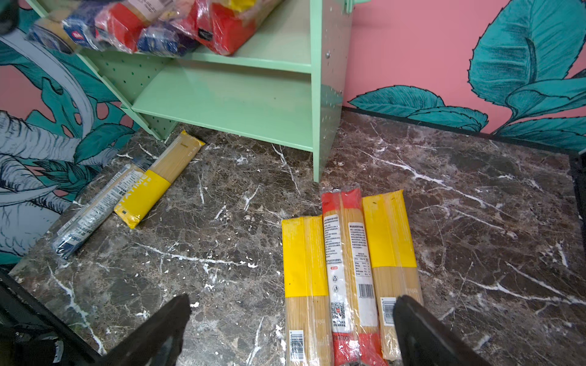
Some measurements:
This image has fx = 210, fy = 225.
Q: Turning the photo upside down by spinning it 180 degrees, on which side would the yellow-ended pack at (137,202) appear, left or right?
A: right
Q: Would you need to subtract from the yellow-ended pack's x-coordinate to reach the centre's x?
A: no
